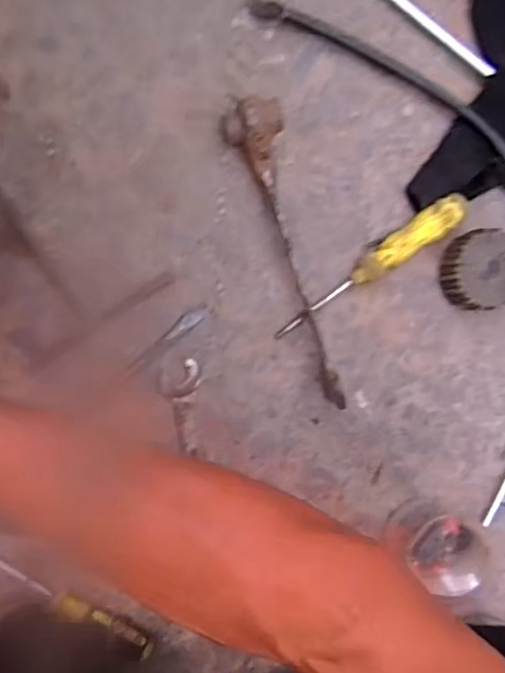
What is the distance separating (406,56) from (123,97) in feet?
0.856

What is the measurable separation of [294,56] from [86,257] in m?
0.260

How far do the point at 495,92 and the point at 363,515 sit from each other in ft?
1.346

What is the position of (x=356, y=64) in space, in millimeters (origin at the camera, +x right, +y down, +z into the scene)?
(93, -245, 592)

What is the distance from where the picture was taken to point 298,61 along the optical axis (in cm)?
58.1

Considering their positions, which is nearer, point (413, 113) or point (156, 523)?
point (156, 523)

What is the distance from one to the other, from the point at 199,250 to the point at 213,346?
88 mm

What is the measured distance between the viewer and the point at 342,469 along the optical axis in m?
0.594

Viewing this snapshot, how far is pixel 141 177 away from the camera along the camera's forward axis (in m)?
0.561

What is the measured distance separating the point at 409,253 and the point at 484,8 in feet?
0.754

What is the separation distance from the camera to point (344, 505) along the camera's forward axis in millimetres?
594

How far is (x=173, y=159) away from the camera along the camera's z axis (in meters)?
0.563

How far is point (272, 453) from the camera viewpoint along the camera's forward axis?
0.576 m

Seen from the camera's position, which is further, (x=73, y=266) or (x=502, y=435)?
(x=502, y=435)

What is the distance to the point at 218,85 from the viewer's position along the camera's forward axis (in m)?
0.572

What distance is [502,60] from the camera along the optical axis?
600mm

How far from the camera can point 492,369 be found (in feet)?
2.009

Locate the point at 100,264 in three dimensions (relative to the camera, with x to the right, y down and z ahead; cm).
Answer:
(-13.8, -6.4, 55.2)

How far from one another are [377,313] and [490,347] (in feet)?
0.387

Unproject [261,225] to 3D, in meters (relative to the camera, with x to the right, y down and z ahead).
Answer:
(0.007, -0.100, 0.571)

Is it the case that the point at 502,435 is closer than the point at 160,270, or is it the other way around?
the point at 160,270
